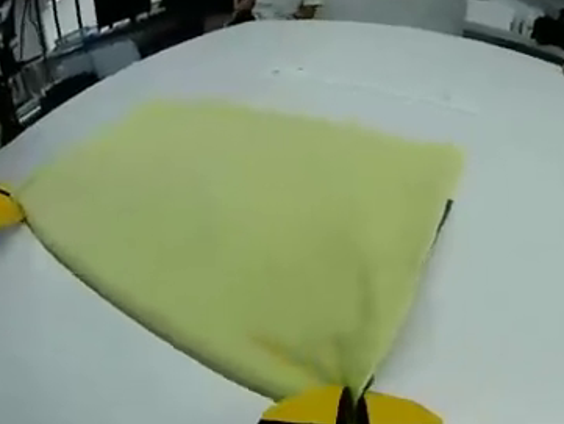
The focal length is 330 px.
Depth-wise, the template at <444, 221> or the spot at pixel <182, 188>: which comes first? The template at <444, 221>
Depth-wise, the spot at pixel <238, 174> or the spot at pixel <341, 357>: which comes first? The spot at pixel <341, 357>
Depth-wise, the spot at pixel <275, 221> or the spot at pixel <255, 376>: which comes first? The spot at pixel <255, 376>
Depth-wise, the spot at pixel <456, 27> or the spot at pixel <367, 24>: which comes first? The spot at pixel <367, 24>
